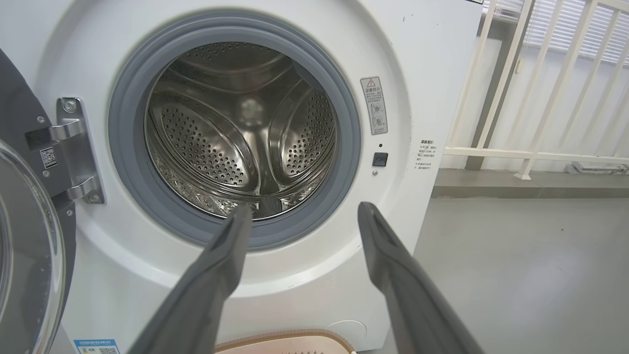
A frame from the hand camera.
The distance from the camera to pixel (483, 87) is 1.57 m.
In this photo, of pixel (334, 59) and pixel (604, 110), the one closer to the camera is pixel (334, 59).
Pixel (128, 251) is at a depth of 0.40 m.
In this photo, of pixel (549, 298) and pixel (496, 225), the one closer to the camera is pixel (549, 298).
Measured point to point, pixel (549, 298) and pixel (604, 110) are 1.60 m apart.
The camera's distance to pixel (510, 197) comes out to 1.54 m.
